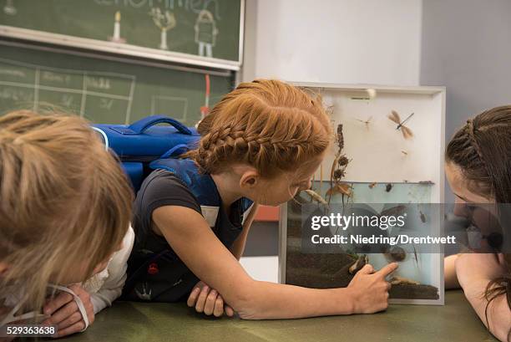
Input: Compute the depth of the girl with braided red hair near (237, 172) in camera coordinates. Round it.
Output: Approx. 1.3 meters
Input: Determine whether the girl with braided red hair near (237, 172) is wider than 0.2 meters. Reply YES or NO.
Output: YES
